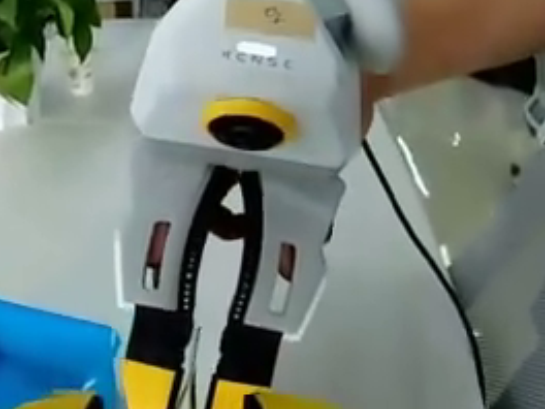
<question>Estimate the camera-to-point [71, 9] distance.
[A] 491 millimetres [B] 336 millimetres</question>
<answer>[A]</answer>
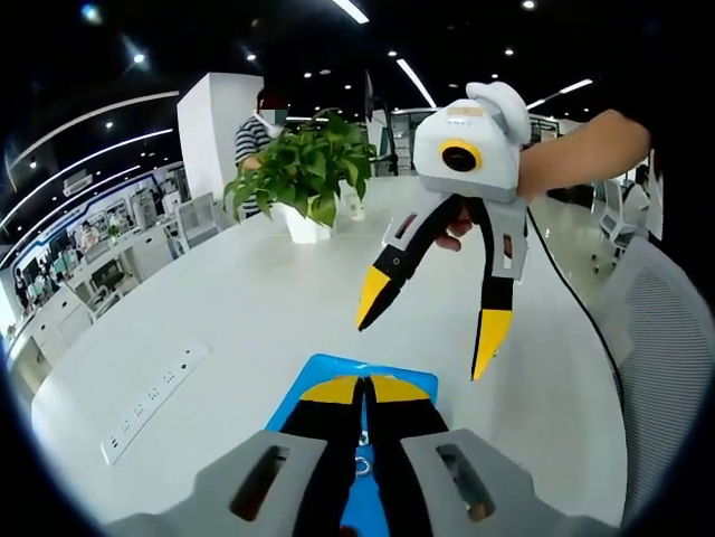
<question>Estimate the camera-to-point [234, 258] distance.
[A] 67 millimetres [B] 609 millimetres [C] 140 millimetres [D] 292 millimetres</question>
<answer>[B]</answer>
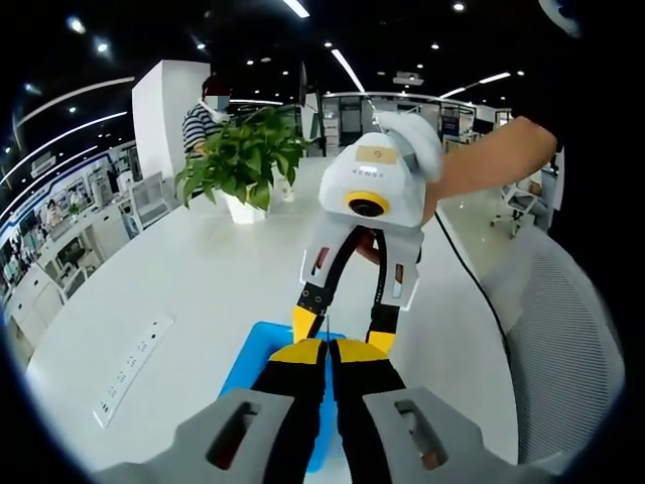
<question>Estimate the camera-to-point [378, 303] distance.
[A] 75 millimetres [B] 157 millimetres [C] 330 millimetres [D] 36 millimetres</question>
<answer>[B]</answer>
